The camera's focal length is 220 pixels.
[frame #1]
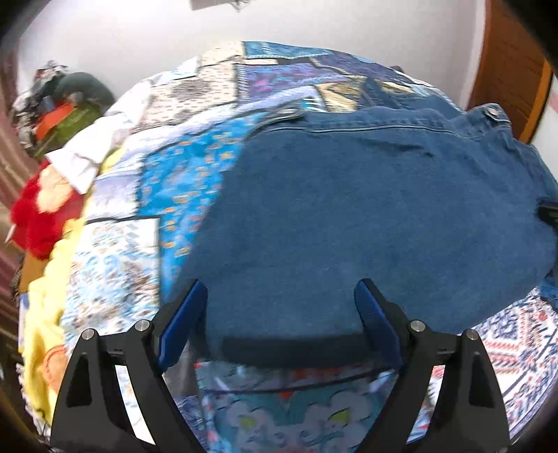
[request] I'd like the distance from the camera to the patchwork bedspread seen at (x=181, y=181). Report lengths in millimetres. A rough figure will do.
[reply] The depth is 252 millimeters.
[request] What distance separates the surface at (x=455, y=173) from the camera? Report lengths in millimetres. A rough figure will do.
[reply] Approximately 161 millimeters.
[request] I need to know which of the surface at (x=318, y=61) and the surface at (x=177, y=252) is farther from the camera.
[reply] The surface at (x=318, y=61) is the more distant one.
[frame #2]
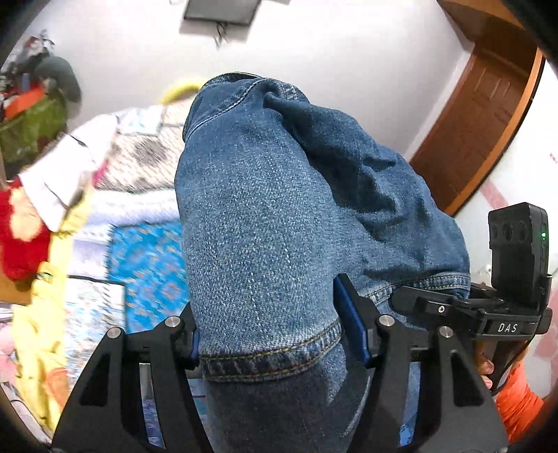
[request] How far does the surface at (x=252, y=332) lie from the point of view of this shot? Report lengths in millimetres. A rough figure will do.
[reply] Depth: 68 millimeters.
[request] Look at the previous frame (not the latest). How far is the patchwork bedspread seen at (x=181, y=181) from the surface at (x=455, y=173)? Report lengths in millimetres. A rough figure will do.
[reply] Just about 321 millimeters.
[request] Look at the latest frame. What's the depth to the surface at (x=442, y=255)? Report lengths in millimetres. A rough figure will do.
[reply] That's 126 millimeters.
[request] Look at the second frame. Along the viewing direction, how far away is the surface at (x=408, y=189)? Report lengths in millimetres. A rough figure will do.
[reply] It's roughly 134 millimeters from the lens.
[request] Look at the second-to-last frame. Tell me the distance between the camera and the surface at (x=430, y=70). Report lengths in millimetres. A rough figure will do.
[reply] It's roughly 1096 millimeters from the lens.
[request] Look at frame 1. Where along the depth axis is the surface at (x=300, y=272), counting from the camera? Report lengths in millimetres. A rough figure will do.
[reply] 131 millimeters, roughly.
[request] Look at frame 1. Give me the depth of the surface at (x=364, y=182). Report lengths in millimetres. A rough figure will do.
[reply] Roughly 166 millimeters from the viewpoint.
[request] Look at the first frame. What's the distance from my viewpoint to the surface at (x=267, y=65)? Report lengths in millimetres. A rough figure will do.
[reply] Approximately 450 millimeters.
